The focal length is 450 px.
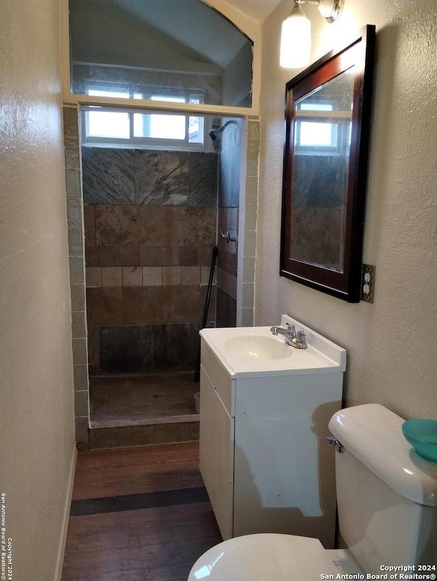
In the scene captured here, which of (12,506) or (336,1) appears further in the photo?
(336,1)

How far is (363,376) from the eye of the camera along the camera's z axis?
1.53m

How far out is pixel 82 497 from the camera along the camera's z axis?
2191mm

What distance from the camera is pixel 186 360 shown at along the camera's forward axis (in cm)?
382

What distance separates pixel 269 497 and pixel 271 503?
0.02m

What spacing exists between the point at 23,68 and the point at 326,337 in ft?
4.41

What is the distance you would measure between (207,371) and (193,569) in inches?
33.6

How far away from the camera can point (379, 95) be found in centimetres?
139

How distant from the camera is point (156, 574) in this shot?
5.67ft

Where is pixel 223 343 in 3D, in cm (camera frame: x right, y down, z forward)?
(2, 22, 188)

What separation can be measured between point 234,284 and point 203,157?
1105 millimetres

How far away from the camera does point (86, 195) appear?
3.44 m

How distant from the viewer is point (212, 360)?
1.85 meters

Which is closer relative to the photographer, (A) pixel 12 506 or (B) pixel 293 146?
(A) pixel 12 506

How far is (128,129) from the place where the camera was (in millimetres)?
3432

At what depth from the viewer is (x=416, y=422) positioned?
108 centimetres

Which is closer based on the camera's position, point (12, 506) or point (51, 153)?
point (12, 506)

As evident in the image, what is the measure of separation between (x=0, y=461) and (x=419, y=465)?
88 centimetres

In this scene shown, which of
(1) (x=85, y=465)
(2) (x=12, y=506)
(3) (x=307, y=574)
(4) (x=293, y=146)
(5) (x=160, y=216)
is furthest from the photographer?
(5) (x=160, y=216)

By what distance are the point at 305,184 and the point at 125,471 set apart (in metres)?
1.72

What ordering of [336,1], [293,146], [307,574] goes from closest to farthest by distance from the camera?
1. [307,574]
2. [336,1]
3. [293,146]

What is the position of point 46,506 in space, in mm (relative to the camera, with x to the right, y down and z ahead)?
(-534, 670, 1410)

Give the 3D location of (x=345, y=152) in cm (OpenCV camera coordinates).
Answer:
(44, -48, 157)
